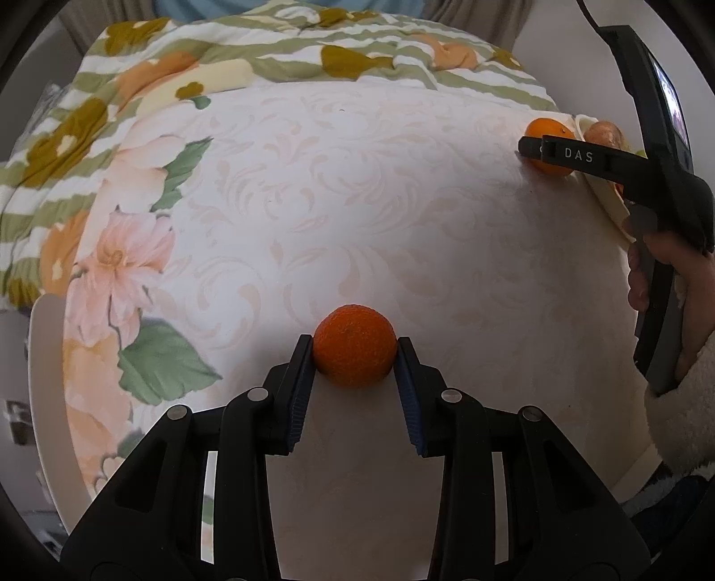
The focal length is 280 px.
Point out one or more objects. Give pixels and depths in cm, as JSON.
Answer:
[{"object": "worktop", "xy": [358, 201], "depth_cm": 16.2}, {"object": "small dimpled orange mandarin", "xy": [354, 351], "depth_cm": 9.9}]

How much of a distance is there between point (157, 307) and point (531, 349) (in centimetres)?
22.1

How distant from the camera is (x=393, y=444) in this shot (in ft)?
0.380

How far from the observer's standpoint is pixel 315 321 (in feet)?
0.441

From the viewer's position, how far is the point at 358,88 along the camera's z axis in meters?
0.209

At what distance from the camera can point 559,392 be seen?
0.130 metres

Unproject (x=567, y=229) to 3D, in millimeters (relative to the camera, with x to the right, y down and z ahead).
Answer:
(178, -37, 178)

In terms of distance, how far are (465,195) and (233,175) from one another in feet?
0.515

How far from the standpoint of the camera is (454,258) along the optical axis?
155 mm

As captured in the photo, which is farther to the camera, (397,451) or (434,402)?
(397,451)

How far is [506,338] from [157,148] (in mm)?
289

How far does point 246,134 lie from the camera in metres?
0.176

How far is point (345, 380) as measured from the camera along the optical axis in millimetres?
101

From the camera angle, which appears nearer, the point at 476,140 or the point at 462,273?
the point at 462,273

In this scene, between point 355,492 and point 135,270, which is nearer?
point 355,492

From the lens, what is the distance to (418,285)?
0.147 metres

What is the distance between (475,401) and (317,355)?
61mm

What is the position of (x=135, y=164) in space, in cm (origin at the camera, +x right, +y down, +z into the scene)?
(-17.9, -8.9, 15.8)
